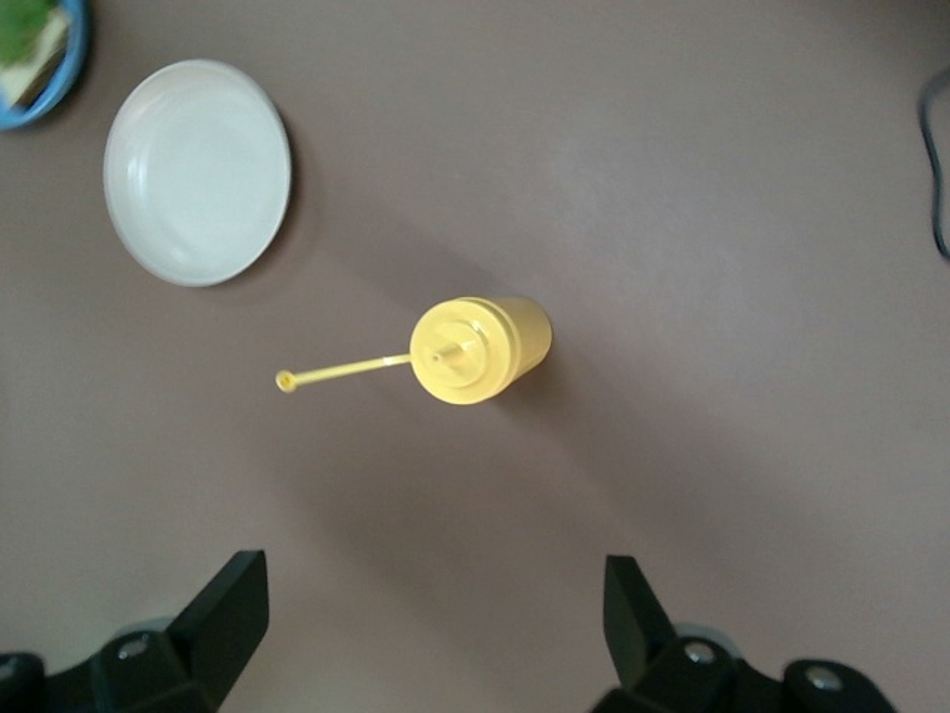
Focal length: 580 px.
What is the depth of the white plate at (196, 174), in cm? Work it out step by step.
True span ~ 19.9 cm
Edge pixels: (197, 60), (197, 284)
Apparent span = 284 - 60 = 224 px
Distance = focal length * true span / apparent span = 580 * 19.9 / 224 = 51.5 cm
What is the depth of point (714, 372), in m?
0.452
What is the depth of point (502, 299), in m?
0.440
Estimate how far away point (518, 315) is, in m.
0.386
